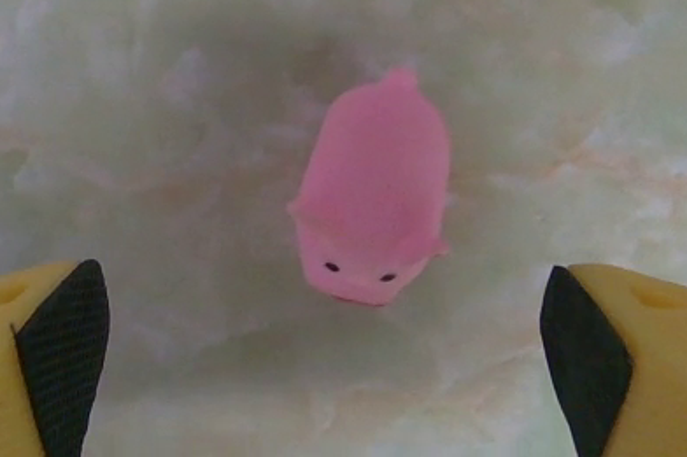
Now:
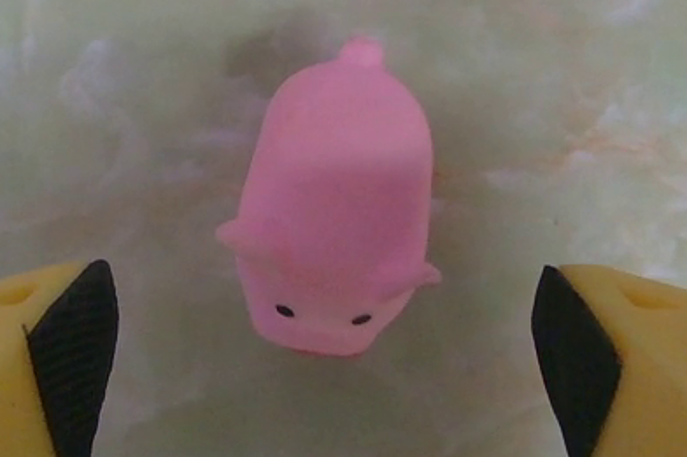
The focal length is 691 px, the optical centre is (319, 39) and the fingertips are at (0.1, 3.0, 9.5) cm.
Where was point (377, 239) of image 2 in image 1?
[404, 218]
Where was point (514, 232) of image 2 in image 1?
[509, 222]
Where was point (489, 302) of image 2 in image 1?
[485, 272]
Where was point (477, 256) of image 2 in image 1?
[479, 237]
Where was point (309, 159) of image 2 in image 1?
[358, 157]
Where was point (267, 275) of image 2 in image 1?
[319, 240]
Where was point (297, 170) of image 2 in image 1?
[346, 164]
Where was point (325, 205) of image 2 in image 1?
[367, 192]
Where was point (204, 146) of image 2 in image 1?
[272, 137]
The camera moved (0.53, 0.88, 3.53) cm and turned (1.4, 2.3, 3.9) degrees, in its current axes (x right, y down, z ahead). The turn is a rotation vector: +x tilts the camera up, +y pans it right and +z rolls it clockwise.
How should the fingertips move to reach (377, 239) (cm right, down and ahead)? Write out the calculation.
In image 1: (404, 218)
Lens distortion: small
Without the rotation = (404, 218) rotated by (-1.4, -2.3, -3.9) degrees = (389, 230)
Disparity in x = 389 − 377 = 12 px
Pixels from centre = 389 − 319 = 70 px
Depth = (focal length × move right − pixels from centre × move ahead) / disparity = (691 × 0.53 − 70 × 3.53) / 12 = (366.23 − 247.1) / 12 = 119.13 / 12 = 9.9 cm
Right of the camera = (x − centre x) × depth / focal length = (377 − 319) × 9.9 / 691 = 0.8 cm
Down from the camera = (y − centre y) × depth / focal length = (239 − 39) × 9.9 / 691 = 2.9 cm
From the fingertips = (right, down, depth) − fingertips = (0.8, 2.9, 9.9) − (0.1, 3.0, 9.5) = (0.7, -0.1, 0.4) cm
Between the fingers? yes
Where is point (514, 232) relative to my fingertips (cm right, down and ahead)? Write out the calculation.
In image 1: (509, 222)
Lens distortion: small
Without the rotation = (509, 222) rotated by (-1.4, -2.3, -3.9) degrees = (493, 226)
Disparity in x = 493 − 514 = -21 px
Pixels from centre = 493 − 319 = 174 px
Depth = (focal length × move right − pixels from centre × move ahead) / disparity = (691 × 0.53 − 174 × 3.53) / (-21) = (366.23 − 614.22) / (-21) = -247.99 / (-21) = 11.8 cm
Right of the camera = (x − centre x) × depth / focal length = (514 − 319) × 11.8 / 691 = 3.3 cm
Down from the camera = (y − centre y) × depth / focal length = (232 − 39) × 11.8 / 691 = 3.3 cm
From the fingertips = (right, down, depth) − fingertips = (3.3, 3.3, 11.8) − (0.1, 3.0, 9.5) = (3.2, 0.3, 2.3) cm
Between the fingers? no
